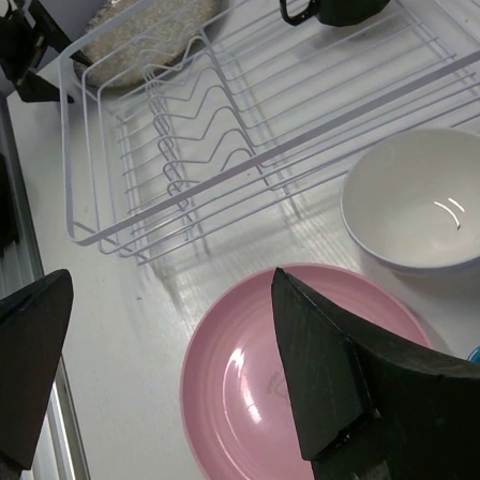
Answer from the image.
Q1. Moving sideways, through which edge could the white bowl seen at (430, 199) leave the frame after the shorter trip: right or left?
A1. Right

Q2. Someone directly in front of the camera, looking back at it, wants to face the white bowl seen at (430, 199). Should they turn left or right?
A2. Left

